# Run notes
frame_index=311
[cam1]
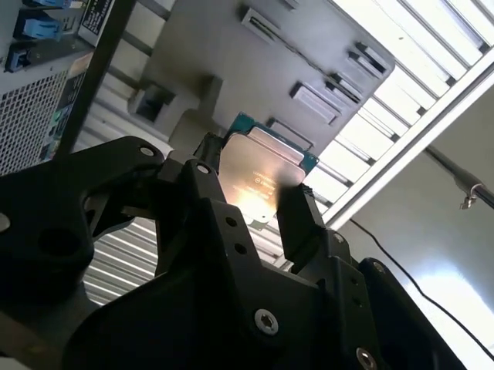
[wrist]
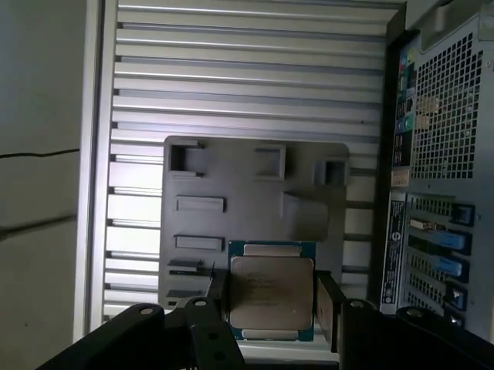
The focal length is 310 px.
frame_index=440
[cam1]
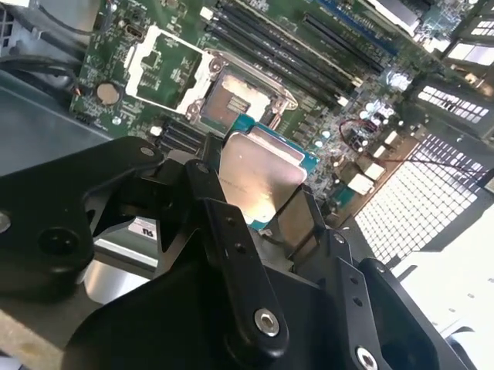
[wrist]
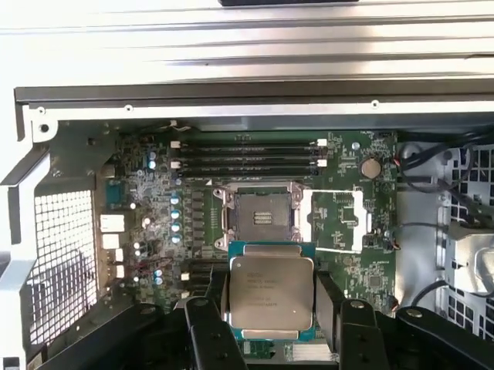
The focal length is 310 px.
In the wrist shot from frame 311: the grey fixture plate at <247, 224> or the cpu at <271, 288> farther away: The grey fixture plate
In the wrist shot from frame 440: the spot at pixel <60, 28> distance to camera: 17 centimetres
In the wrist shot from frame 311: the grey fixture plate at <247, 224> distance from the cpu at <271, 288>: 21 centimetres
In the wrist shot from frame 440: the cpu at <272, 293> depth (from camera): 16 centimetres
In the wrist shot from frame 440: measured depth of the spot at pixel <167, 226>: 33 centimetres
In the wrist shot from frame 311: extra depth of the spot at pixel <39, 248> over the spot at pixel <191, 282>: 86 centimetres
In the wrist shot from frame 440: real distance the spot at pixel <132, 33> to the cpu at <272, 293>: 16 centimetres
